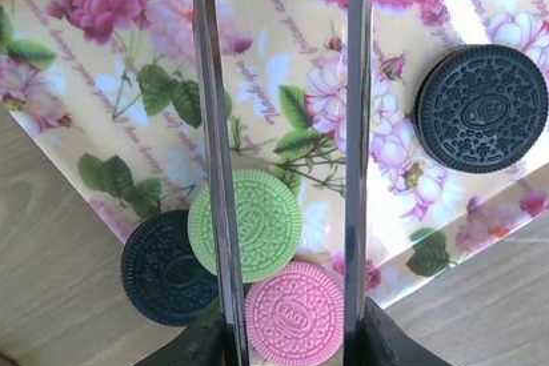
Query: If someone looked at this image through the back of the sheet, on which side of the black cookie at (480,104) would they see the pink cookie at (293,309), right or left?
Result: right
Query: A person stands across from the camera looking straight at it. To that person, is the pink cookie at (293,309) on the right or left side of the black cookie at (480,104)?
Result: right
